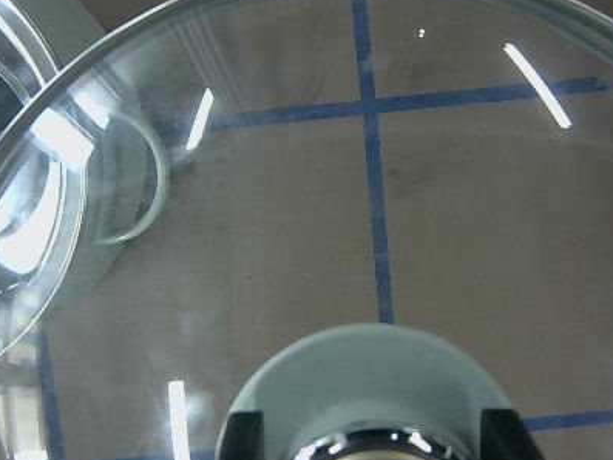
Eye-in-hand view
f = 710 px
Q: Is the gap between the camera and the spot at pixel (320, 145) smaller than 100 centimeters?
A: Yes.
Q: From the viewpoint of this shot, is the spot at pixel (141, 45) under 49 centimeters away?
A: Yes.
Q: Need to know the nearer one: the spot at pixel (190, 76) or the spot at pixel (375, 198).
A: The spot at pixel (190, 76), I think.
